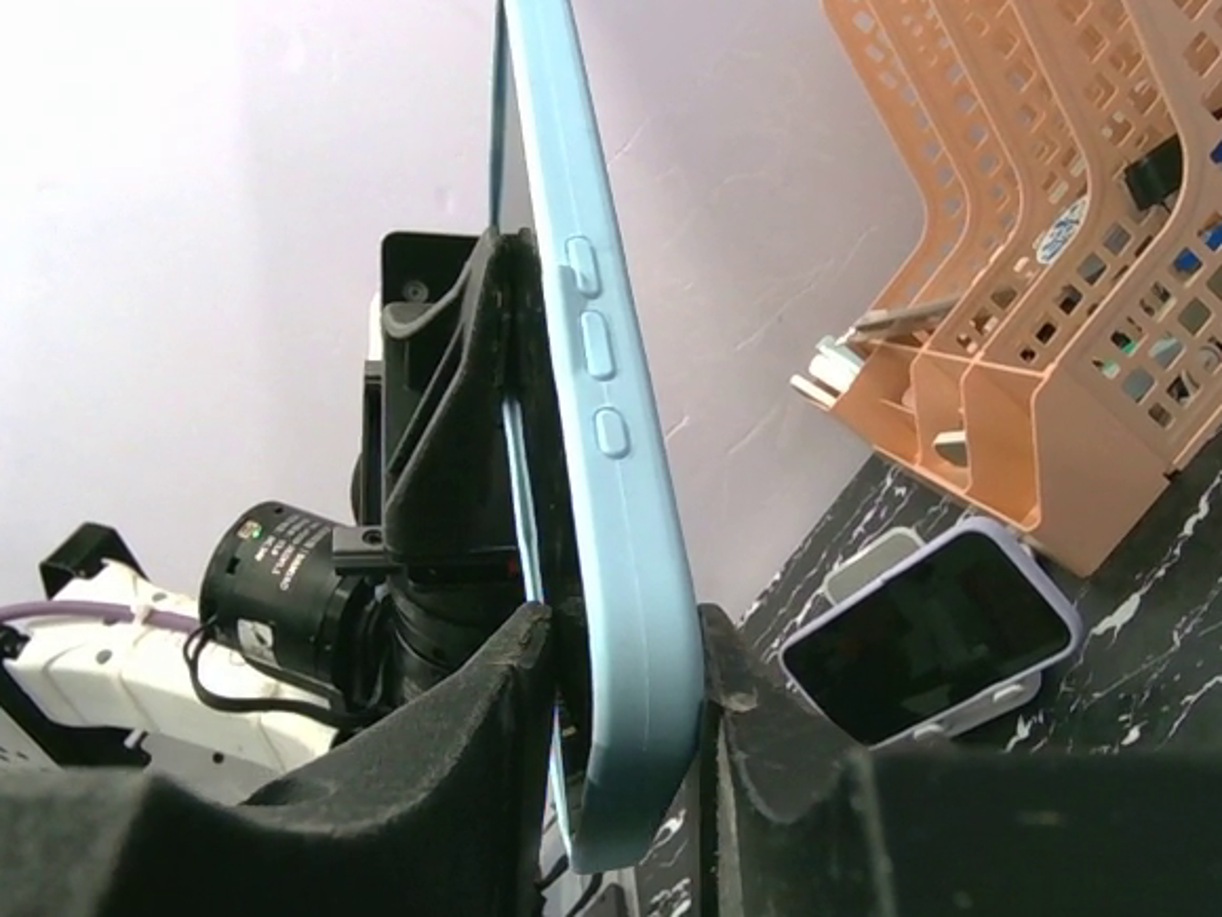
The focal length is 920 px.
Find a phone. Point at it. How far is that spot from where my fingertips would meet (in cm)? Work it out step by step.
Where the fingertips would meet: at (619, 621), depth ≈ 14.9 cm
Phone: at (930, 652), depth ≈ 44.4 cm
Forward = object depth - fingertip depth = 44.4 - 14.9 = 29.5 cm
Right of the fingertips ≈ 13.5 cm
Down from the fingertips ≈ 5.0 cm
Distance = √(forward² + right² + down²) = √(29.5² + 13.5² + 5.0²) = 32.8 cm
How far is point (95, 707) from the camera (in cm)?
41.0
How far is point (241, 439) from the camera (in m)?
0.77
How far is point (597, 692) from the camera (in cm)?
10.6
